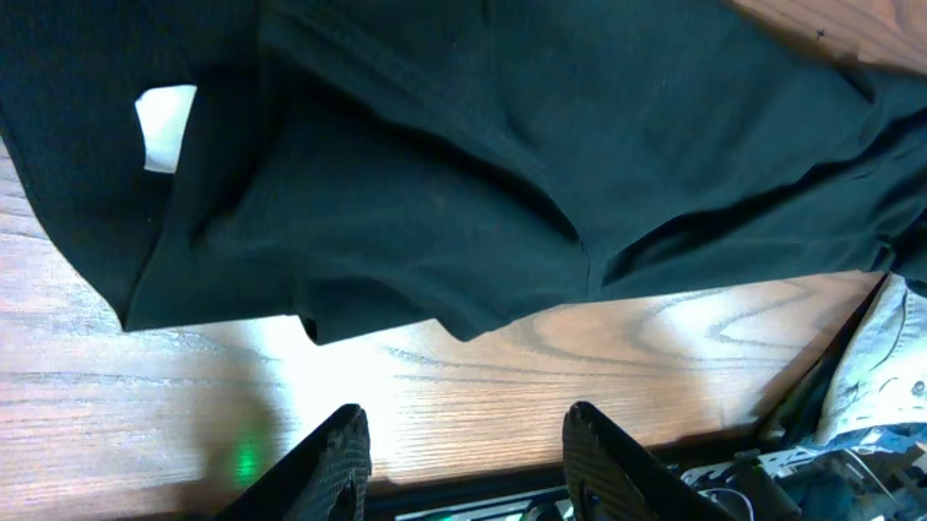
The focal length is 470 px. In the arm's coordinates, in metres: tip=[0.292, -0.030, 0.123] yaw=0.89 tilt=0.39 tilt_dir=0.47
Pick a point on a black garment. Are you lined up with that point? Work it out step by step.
Black garment: pixel (468, 161)
Going straight down, the gripper lands at: (366, 202)
Offset right in the image ≈ 0.044 m
Offset up in the image ≈ 0.005 m
Image right, in the arm's axes = (cos(yaw), sin(yaw)) = (cos(0.89), sin(0.89)) = (0.629, 0.777)
Image up, in the arm's axes = (-sin(yaw), cos(yaw)) = (-0.777, 0.629)
Move = offset right × image right + offset up × image up = 0.044 × (0.629, 0.777) + 0.005 × (-0.777, 0.629) = (0.024, 0.037) m
New position = tip + move = (0.292, -0.030) + (0.024, 0.037) = (0.316, 0.007) m
Length of the move = √(0.024² + 0.037²) = 0.044 m
Lined up (within 0.02 m)? 0.044 ≥ 0.02, so no
